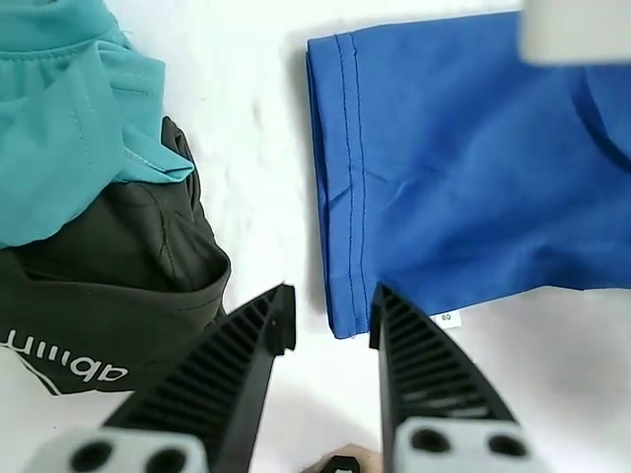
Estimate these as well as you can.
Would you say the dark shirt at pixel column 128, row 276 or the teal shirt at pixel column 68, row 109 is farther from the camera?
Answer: the dark shirt
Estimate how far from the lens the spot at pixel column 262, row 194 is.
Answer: 24.2 cm
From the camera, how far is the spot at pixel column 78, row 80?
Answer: 17.0 cm
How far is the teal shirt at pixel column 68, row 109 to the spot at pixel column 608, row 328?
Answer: 29.4 cm
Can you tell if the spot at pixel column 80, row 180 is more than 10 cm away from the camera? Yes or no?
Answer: yes
